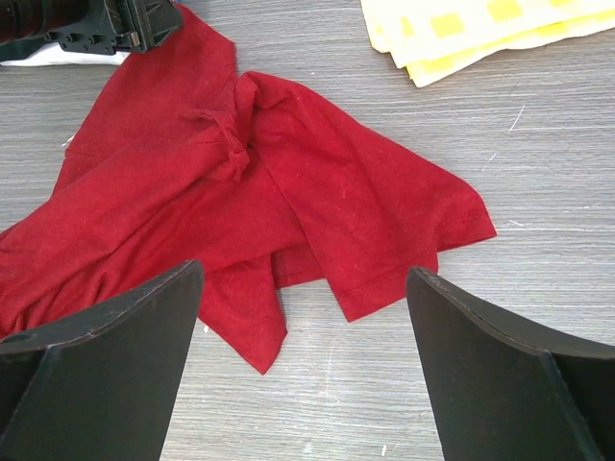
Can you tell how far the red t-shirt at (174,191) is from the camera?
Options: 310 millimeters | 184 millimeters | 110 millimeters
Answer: 310 millimeters
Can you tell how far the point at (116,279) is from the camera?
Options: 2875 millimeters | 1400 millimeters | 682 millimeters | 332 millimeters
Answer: 332 millimeters
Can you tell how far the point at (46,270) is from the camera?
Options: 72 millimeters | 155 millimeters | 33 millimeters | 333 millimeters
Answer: 333 millimeters
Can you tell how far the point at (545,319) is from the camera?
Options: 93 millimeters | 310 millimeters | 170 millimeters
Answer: 310 millimeters
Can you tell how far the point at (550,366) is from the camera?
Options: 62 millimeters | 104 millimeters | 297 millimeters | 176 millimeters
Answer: 62 millimeters
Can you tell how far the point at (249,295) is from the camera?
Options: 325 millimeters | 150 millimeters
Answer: 325 millimeters
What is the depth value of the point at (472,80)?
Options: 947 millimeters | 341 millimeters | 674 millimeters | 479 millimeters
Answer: 341 millimeters
